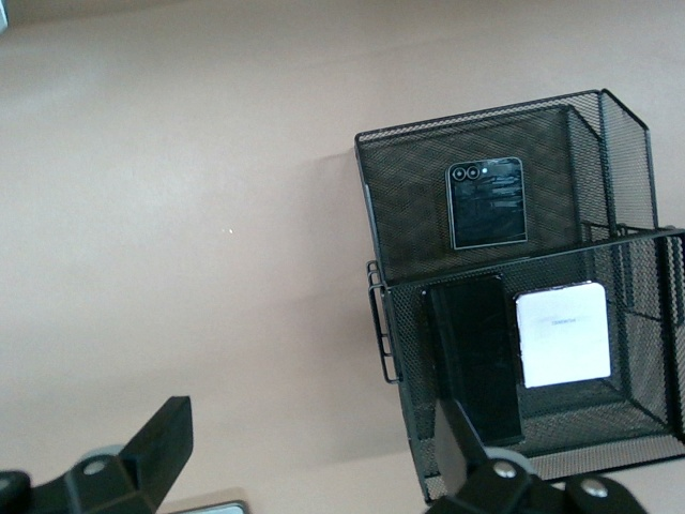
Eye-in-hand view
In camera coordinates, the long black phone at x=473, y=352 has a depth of 358 millimetres.
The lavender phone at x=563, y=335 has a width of 76 millimetres.
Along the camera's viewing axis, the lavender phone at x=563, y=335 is 353 millimetres out.
